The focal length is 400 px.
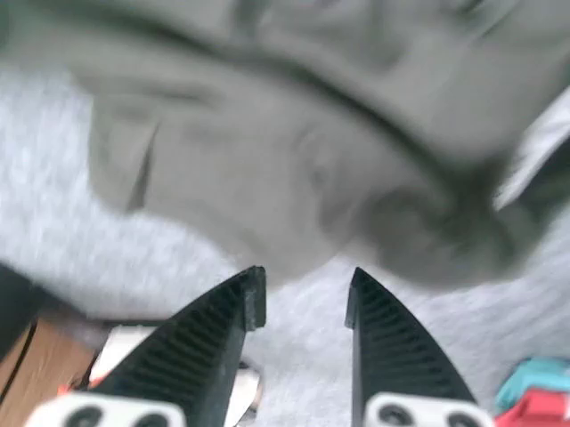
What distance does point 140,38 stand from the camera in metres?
0.14

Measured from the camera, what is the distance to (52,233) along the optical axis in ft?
0.67

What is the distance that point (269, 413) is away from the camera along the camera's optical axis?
0.31 m

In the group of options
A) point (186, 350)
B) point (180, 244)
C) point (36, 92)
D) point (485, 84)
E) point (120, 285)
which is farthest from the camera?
point (120, 285)

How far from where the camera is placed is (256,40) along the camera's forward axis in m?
0.13

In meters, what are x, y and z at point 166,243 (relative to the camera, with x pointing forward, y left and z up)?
(0.198, 0.063, -0.014)

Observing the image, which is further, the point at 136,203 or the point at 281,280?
the point at 281,280

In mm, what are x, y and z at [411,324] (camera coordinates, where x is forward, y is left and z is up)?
(103, -30, -28)

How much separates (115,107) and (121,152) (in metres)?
0.02

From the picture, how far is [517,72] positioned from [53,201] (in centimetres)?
19.7

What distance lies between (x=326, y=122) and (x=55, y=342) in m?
0.24

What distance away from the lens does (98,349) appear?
274 mm

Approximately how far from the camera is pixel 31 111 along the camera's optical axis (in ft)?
0.52

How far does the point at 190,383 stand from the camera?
8.4cm

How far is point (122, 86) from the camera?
14.7 centimetres

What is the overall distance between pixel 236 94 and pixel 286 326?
0.14m

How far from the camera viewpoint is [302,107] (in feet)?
0.47

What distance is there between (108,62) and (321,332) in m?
0.17

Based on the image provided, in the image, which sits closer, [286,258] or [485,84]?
[485,84]

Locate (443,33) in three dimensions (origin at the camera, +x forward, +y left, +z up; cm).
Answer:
(12.3, -4.6, 5.5)

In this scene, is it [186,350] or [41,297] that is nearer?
[186,350]

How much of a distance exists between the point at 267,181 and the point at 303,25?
0.06 meters

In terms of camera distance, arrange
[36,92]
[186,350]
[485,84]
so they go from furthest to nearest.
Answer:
[36,92] → [485,84] → [186,350]
